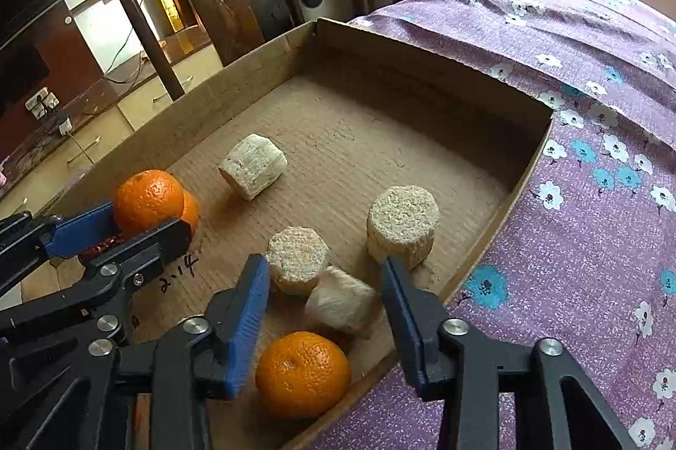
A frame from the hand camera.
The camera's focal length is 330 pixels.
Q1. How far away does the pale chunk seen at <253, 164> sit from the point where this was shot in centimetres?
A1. Judging by eye, the pale chunk seen at <253, 164> is 17.7 centimeters from the camera.

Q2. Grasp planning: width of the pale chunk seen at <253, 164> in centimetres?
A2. The true width of the pale chunk seen at <253, 164> is 3.4 centimeters.

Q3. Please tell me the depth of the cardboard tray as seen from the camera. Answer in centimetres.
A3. The cardboard tray is at a depth of 22.5 centimeters.

